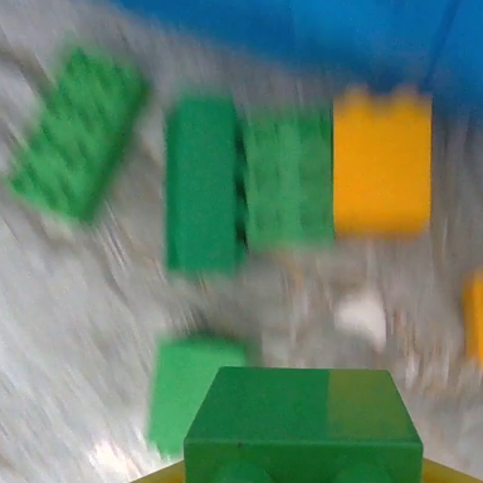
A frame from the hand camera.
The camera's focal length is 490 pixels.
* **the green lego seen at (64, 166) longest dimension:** 6.2 centimeters
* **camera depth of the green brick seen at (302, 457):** 6.6 centimeters
